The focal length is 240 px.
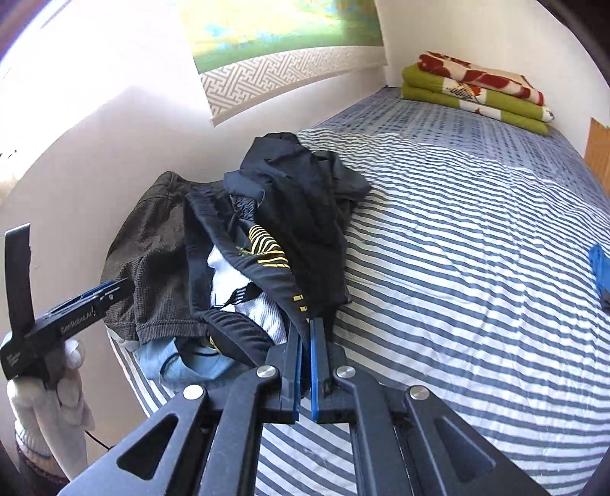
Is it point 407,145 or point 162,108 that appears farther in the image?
point 407,145

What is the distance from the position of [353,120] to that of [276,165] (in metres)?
0.626

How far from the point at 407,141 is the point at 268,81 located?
0.459 m

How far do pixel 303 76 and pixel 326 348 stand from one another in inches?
35.03

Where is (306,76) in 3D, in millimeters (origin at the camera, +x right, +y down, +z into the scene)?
(-3, -686, 645)

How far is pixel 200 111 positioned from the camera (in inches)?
18.85

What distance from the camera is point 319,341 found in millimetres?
99

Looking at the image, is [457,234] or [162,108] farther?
[162,108]

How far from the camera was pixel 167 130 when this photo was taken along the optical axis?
0.440m

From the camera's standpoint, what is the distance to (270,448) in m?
0.223

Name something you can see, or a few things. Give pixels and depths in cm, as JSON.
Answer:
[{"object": "black jacket", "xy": [301, 213], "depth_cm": 31.7}, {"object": "striped bed", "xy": [477, 267], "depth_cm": 30.0}]

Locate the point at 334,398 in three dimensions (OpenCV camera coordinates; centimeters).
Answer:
(0.9, 4.3, 6.9)

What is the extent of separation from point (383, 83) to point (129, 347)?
5.787 ft

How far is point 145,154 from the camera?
0.427m

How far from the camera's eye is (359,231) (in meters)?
0.406

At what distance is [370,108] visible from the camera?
89.2 cm

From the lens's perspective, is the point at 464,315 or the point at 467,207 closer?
the point at 464,315

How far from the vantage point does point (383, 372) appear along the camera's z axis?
0.254 meters
